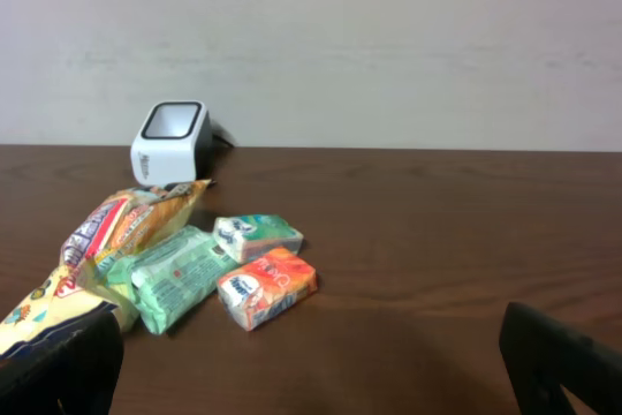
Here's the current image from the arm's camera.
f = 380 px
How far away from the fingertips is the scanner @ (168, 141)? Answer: roughly 44.9 cm
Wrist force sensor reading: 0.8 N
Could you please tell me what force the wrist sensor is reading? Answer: The wrist force sensor is reading 0.8 N.
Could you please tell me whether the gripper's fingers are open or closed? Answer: They are open.
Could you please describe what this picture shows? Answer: A white device with a dark-rimmed square top sits on a dark wooden table near a pale wall, beside several colorful packaged items, with black gripper fingers at the lower edges.
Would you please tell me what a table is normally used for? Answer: A table is normally used for holding things on its flat surface.
